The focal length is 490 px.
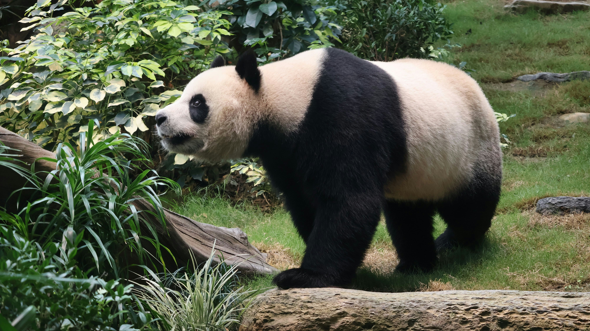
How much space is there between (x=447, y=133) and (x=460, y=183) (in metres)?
0.54

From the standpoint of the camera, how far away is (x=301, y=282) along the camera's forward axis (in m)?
3.08

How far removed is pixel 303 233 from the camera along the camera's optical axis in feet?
12.6

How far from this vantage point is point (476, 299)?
2.67 meters

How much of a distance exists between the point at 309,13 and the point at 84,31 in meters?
2.77

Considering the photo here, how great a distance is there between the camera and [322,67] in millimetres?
3434

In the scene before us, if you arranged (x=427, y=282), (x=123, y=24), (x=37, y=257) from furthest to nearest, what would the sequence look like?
(x=123, y=24) > (x=427, y=282) > (x=37, y=257)

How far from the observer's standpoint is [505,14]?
13222mm

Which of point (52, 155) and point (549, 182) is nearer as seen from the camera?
point (52, 155)

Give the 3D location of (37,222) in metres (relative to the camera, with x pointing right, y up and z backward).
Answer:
(-1.28, -0.28, -2.48)

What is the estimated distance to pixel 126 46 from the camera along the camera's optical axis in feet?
18.4

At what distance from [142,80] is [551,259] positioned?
4936 millimetres

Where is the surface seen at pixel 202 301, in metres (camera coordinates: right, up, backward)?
(-0.52, -0.77, -2.79)

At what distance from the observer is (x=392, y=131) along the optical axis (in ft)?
11.3

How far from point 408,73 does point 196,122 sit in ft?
5.81

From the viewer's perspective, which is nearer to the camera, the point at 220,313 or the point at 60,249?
the point at 60,249

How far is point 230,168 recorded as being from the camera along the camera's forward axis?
21.6ft

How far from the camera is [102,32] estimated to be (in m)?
6.12

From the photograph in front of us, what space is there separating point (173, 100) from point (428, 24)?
4.12 metres

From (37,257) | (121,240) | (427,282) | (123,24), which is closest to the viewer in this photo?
(37,257)

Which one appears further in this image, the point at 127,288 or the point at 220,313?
the point at 220,313

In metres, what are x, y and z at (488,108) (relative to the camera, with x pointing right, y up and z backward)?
(1.70, 0.50, -4.32)

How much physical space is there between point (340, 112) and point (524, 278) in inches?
70.1
